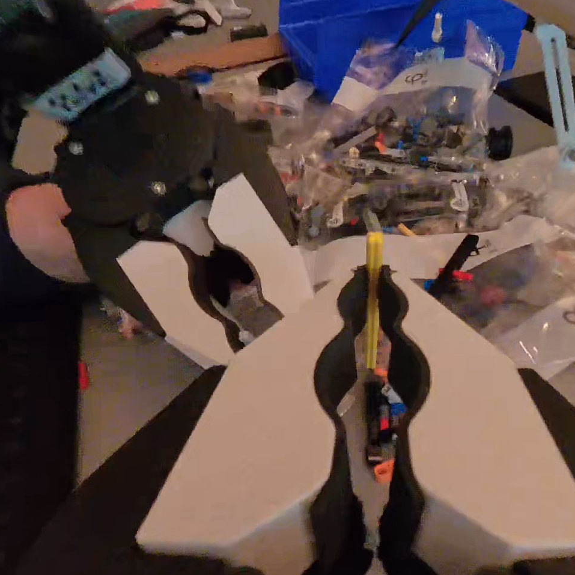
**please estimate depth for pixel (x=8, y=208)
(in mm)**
353 millimetres

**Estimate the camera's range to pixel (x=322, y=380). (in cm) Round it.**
9 centimetres

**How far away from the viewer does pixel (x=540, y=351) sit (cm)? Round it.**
28 centimetres

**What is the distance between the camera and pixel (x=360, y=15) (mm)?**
564 millimetres

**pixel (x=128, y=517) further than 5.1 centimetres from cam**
yes

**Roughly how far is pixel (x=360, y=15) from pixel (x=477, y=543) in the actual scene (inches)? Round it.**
24 inches

